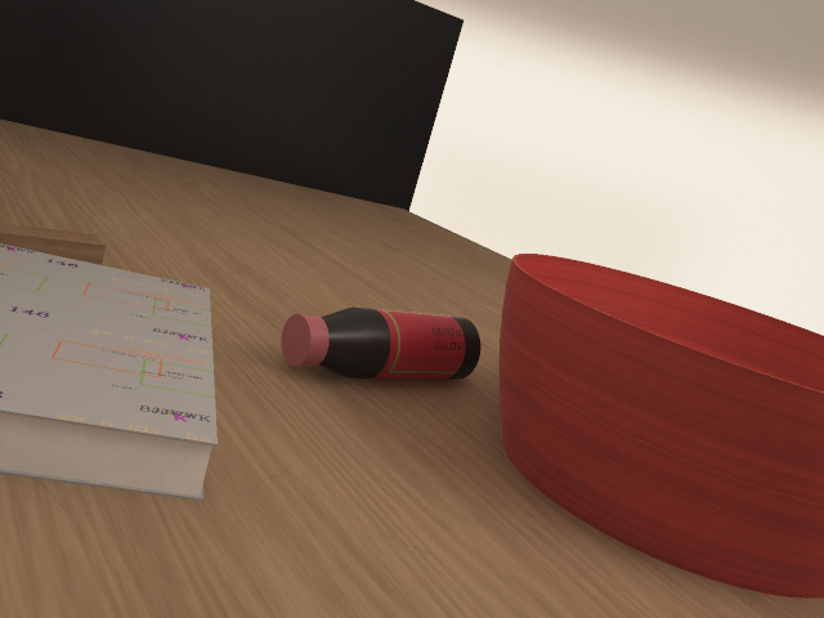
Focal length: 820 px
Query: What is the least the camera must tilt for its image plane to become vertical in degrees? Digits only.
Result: 12
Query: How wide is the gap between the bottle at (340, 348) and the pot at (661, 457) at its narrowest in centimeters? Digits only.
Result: 3.3
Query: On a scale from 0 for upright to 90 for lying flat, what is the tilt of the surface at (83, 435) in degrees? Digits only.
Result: 0
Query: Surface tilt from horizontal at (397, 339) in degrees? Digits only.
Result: 61
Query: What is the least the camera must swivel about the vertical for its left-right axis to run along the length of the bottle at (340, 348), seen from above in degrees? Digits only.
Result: 40
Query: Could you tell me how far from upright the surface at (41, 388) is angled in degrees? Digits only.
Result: 90
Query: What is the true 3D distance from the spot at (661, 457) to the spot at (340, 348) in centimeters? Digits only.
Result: 19.8
